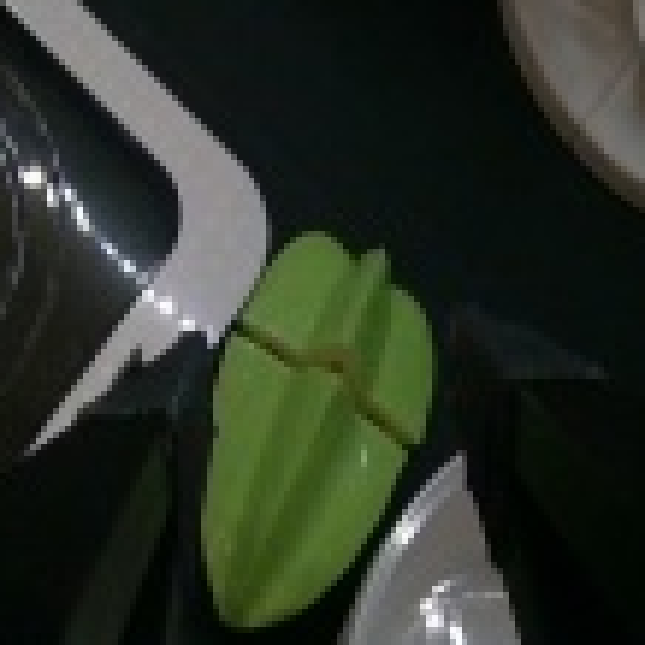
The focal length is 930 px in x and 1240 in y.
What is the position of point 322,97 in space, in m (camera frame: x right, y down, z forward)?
(0.000, -0.054, 0.292)

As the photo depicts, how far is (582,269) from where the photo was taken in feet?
0.966

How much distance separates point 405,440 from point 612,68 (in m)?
0.136

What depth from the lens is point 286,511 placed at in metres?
0.221

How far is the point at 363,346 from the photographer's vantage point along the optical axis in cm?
23.0

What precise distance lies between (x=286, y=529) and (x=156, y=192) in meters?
0.078

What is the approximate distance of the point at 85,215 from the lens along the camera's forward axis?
9.68 inches

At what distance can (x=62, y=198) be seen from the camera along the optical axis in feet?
0.807

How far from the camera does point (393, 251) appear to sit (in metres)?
0.281

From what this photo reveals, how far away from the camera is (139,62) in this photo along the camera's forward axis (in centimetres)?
27.7

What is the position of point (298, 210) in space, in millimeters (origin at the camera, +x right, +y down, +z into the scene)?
(-7, -25, 278)

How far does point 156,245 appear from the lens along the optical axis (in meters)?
0.246

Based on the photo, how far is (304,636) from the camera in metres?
0.239

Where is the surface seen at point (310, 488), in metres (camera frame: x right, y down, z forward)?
(-0.003, 0.029, 0.223)

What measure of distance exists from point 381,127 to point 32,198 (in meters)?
0.110

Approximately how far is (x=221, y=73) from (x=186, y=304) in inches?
2.82
